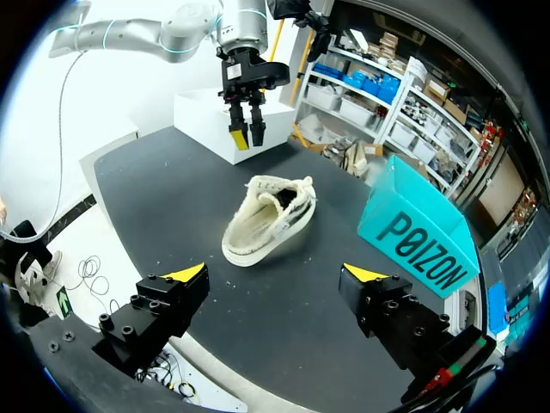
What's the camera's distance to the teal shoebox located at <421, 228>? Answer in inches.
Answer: About 12.1 in.
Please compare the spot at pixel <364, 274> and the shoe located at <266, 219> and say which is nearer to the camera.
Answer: The spot at pixel <364, 274> is closer to the camera.
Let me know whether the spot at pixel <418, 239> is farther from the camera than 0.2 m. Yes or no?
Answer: yes
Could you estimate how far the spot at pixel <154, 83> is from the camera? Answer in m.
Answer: Close to 0.975 m.
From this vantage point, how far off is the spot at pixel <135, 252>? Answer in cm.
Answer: It's 25.9 cm away.
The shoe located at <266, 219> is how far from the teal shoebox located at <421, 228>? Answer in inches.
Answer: I'd say 13.8 in.
